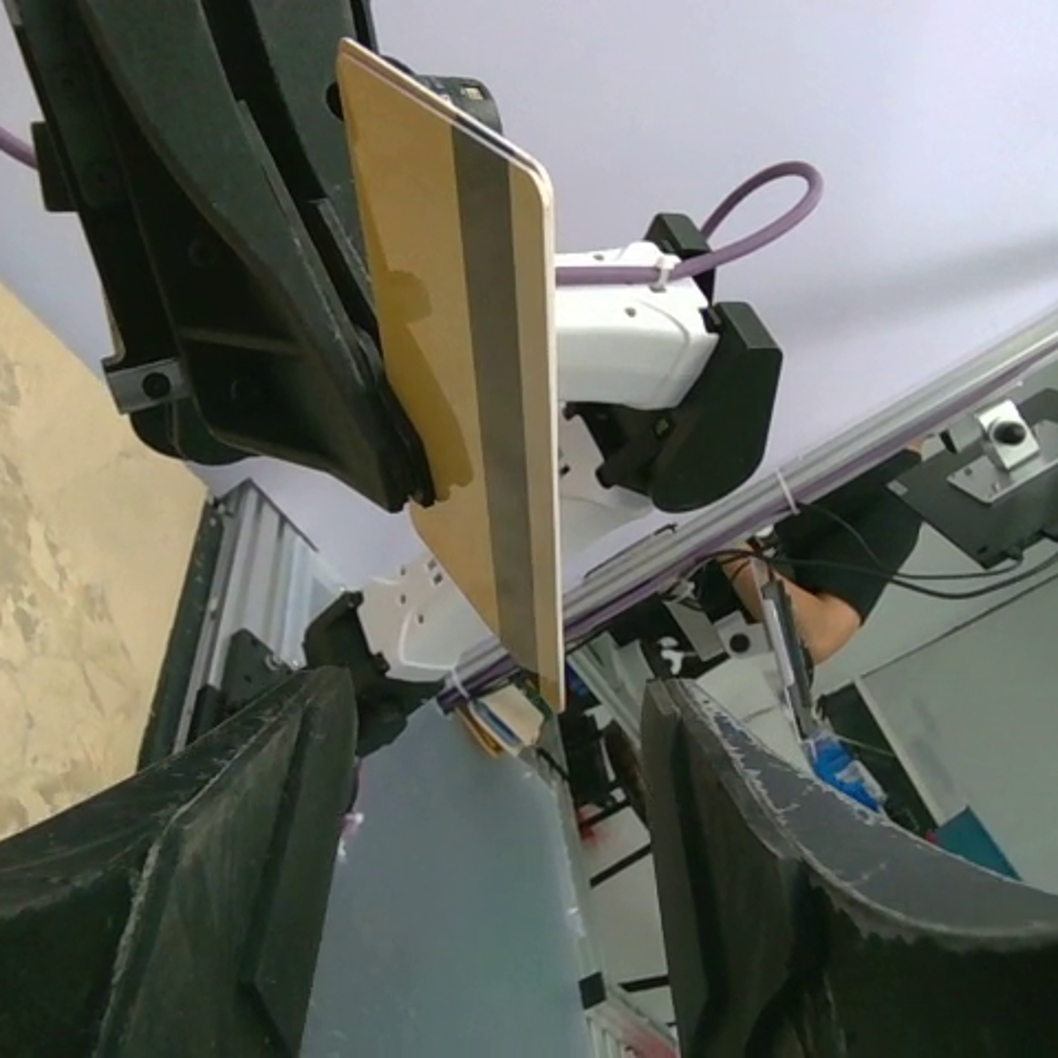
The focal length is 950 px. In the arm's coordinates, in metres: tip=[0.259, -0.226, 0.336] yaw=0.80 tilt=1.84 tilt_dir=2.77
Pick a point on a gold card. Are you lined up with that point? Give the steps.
Gold card: pixel (450, 186)
Going straight down, the gripper lands at: (495, 692)
Error right in the picture ~ -0.063 m
Error up in the picture ~ -0.015 m (as if seen from straight overhead; perspective puts the point's pixel above the landing spot)
Picture right, in the arm's axes = (cos(yaw), sin(yaw)) = (cos(0.80), sin(0.80)) = (0.697, 0.717)
Picture up, in the arm's axes = (-sin(yaw), cos(yaw)) = (-0.717, 0.697)
Move = error right * picture right + error up * picture up = -0.063 * (0.697, 0.717) + (-0.015) * (-0.717, 0.697) = (-0.033, -0.056) m
Goal = tip + move = (0.259, -0.226) + (-0.033, -0.056) = (0.226, -0.282) m
Distance to move = sqrt((-0.033)**2 + (-0.056)**2) = 0.065 m
Lined up (within 0.02 m)? 0.065 >= 0.02, so no
